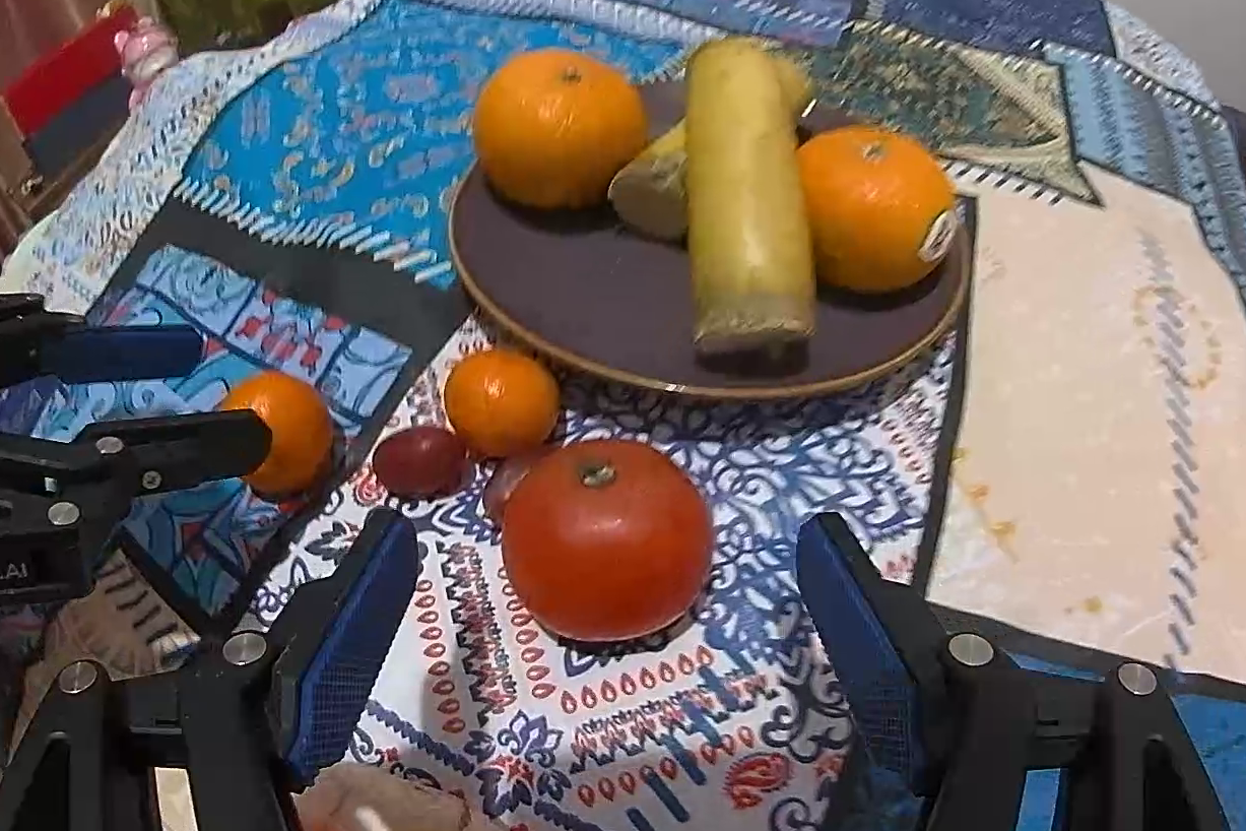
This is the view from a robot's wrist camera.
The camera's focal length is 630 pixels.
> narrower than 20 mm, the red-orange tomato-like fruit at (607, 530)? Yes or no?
no
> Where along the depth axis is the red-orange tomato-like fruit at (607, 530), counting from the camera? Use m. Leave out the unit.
0.128
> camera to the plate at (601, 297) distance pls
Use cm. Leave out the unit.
21.3
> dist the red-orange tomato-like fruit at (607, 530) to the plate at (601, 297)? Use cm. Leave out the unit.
10.3
